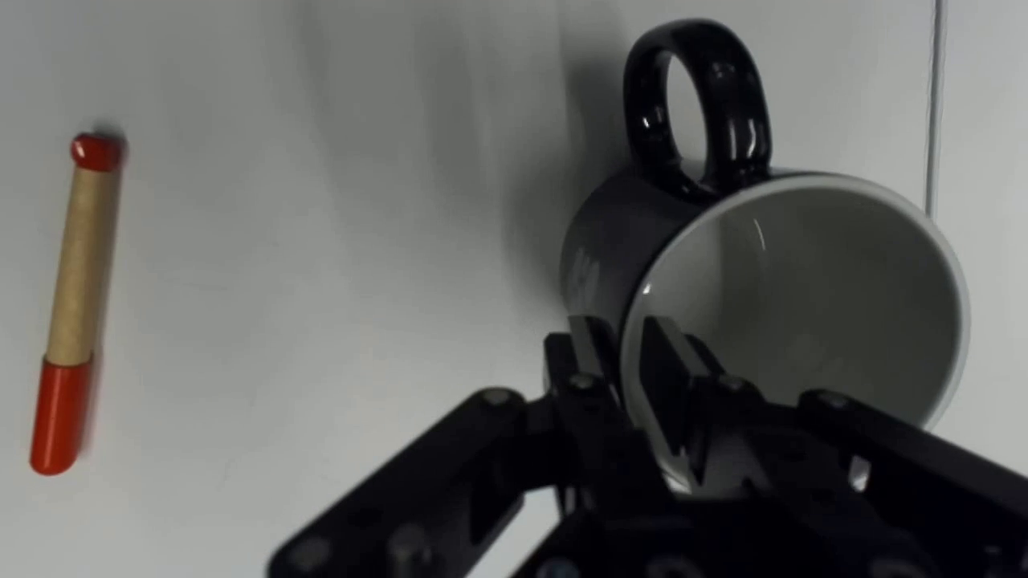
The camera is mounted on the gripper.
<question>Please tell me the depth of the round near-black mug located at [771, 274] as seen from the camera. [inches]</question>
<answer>8.7 in</answer>
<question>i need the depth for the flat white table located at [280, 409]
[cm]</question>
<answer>24.6 cm</answer>
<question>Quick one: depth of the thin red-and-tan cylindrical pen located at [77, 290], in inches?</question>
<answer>8.6 in</answer>
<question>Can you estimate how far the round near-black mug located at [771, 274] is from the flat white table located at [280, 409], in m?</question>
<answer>0.203 m</answer>
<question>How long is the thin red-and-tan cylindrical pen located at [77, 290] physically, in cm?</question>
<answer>13.6 cm</answer>
